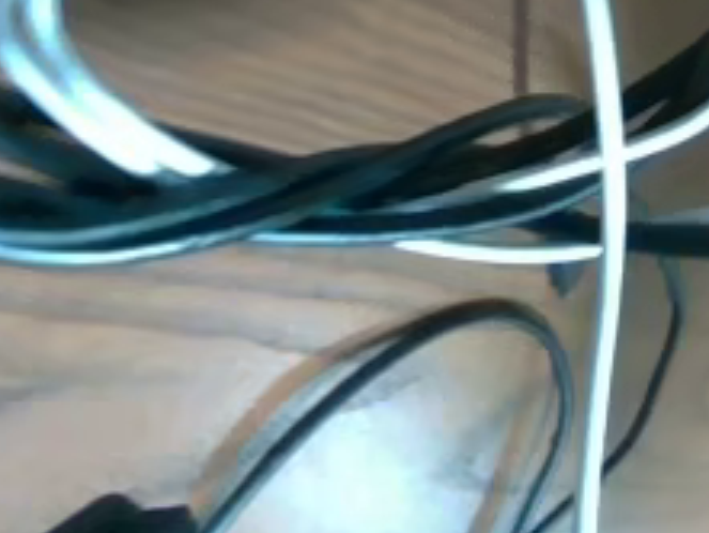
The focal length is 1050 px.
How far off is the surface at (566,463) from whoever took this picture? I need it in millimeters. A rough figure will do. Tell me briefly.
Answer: About 392 mm from the camera.
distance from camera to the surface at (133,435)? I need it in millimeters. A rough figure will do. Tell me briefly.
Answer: Around 229 mm.
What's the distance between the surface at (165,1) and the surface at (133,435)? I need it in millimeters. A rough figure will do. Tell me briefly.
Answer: ~93 mm
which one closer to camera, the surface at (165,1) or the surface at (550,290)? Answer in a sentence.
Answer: The surface at (165,1) is closest.
